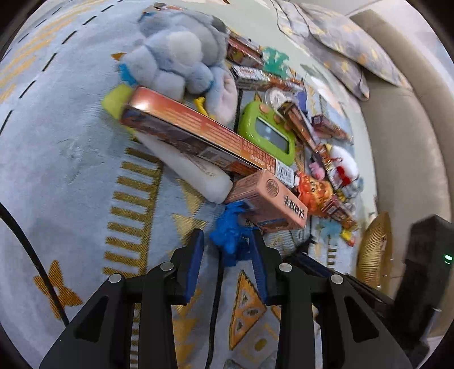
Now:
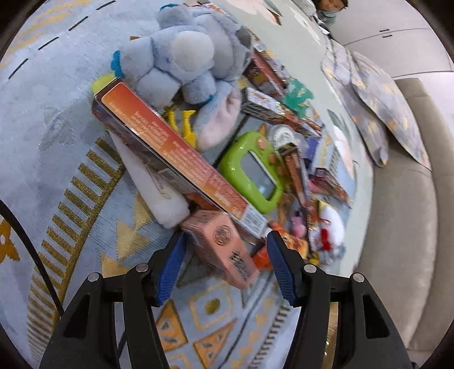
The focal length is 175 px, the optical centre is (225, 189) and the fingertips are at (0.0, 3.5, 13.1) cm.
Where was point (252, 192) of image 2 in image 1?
[273, 149]
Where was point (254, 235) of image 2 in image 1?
[288, 185]
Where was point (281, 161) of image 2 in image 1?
[284, 119]
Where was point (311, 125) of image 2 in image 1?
[294, 81]
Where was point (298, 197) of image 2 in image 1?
[309, 144]
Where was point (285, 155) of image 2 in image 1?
[286, 113]
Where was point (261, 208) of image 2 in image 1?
[284, 162]
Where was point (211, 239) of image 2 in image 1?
[266, 194]
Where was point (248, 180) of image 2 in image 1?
[266, 141]
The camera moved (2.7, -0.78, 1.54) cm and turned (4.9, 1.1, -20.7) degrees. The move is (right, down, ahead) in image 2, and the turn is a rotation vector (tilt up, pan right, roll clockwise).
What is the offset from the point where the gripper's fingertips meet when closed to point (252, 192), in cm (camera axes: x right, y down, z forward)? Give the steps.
Same point in image 1: (273, 149)
Lens distortion: too large to triangulate
Depth ≈ 14.5 cm
Right of the camera = (x - centre x) * depth / focal length = (252 - 225) * 14.5 / 175 = 2.2 cm
Down from the camera = (y - centre y) * depth / focal length = (192 - 189) * 14.5 / 175 = 0.2 cm
From the fingertips = (right, down, depth) - fingertips = (2.2, 0.2, 14.5) - (0.0, 3.5, 13.1) = (2.2, -3.3, 1.4) cm
Is that point where the fingertips would close? no
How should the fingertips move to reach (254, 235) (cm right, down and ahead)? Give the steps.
Same point in image 1: (288, 185)
Lens distortion: too large to triangulate
Depth ≈ 13.9 cm
Right of the camera ≈ 2.4 cm
Down from the camera ≈ 3.8 cm
From the fingertips = (right, down, depth) - fingertips = (2.4, 3.8, 13.9) - (0.0, 3.5, 13.1) = (2.4, 0.3, 0.8) cm
Is that point where the fingertips would close? maybe
